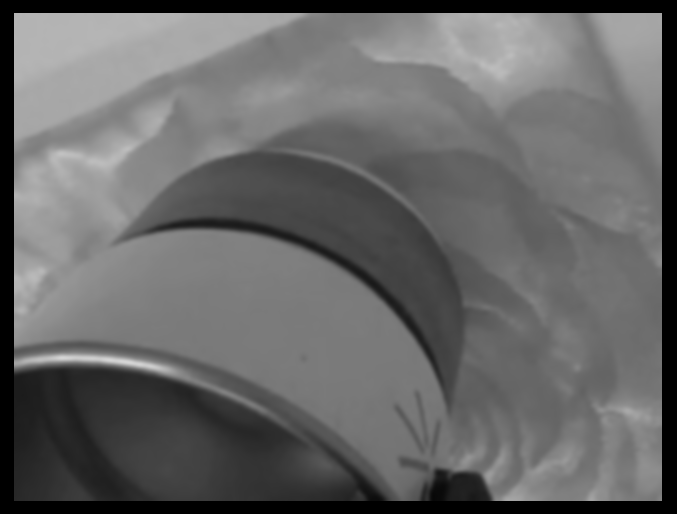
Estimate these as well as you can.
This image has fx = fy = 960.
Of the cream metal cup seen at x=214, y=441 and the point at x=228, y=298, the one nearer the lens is the point at x=228, y=298.
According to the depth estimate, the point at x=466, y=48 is 197 mm from the camera.
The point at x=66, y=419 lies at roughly 163 mm from the camera.
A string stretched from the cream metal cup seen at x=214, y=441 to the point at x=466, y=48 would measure 93 mm.
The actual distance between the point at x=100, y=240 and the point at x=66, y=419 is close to 66 mm.
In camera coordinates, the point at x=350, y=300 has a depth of 140 mm.
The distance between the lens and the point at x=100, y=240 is 221 mm.
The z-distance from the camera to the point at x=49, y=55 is 231 mm.
